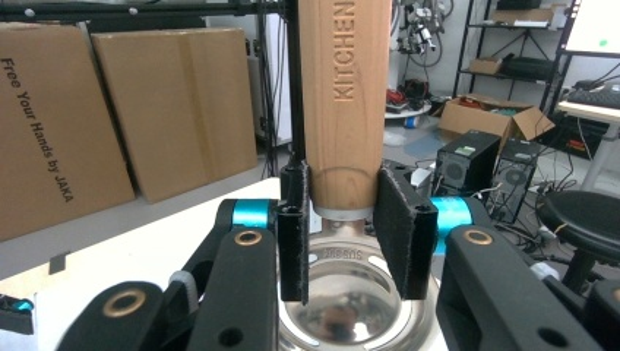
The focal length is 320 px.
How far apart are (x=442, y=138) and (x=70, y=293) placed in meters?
2.691

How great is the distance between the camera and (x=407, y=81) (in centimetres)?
324.2

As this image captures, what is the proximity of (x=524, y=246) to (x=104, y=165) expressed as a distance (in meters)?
2.137

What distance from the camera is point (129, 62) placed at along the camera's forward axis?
155.2 centimetres

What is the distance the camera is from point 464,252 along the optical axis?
0.205 feet

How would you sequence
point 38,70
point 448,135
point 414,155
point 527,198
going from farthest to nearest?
point 448,135, point 414,155, point 527,198, point 38,70

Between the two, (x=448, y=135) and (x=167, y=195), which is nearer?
(x=167, y=195)

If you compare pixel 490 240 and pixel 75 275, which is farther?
pixel 75 275

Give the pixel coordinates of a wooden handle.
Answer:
[341, 94]

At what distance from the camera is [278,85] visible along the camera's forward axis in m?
1.848

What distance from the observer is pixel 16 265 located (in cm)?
142.5

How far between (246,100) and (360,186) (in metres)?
2.056

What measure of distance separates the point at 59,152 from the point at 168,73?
665mm

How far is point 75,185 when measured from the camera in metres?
1.655

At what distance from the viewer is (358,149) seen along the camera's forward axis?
9.2cm

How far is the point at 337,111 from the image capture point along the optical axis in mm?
89

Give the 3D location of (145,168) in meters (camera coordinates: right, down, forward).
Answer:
(-0.916, -0.034, 1.769)

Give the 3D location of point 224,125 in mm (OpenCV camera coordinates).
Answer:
(-536, -315, 2003)
